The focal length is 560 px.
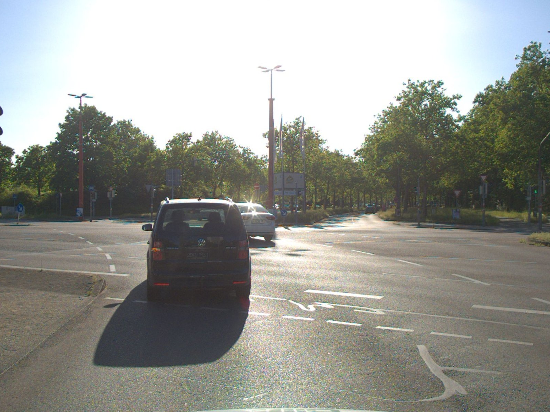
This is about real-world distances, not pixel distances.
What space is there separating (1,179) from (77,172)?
1516 cm

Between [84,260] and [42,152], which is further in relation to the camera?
[42,152]

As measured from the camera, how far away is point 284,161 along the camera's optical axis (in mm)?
63485

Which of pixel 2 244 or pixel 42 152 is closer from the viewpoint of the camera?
pixel 2 244

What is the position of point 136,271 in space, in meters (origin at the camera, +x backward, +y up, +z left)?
(-12.88, -1.45, 3.23)

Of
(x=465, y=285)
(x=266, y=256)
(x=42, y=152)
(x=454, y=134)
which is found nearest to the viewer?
(x=465, y=285)

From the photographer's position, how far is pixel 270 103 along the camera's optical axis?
4703cm

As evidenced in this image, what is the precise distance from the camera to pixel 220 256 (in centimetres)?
830

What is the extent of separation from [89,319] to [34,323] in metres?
0.68

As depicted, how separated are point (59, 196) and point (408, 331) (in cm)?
7245

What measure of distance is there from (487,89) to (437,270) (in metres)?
63.9

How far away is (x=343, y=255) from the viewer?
16.4 metres

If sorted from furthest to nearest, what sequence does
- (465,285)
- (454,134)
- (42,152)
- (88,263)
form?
(42,152) > (454,134) > (88,263) > (465,285)

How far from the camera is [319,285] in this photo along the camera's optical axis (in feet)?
35.3

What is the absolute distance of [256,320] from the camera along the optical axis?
297 inches

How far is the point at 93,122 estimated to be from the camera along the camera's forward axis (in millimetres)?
74158

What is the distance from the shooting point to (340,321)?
7.54m

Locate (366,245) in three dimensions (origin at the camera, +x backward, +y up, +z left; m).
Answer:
(-20.10, -1.36, -3.29)

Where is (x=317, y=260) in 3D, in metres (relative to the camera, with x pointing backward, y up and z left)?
(-14.97, -1.39, -1.15)

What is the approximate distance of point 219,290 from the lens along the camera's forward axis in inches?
330

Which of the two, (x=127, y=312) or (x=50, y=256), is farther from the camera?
(x=50, y=256)

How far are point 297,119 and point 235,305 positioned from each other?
5295cm

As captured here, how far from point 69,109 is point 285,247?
64829 millimetres
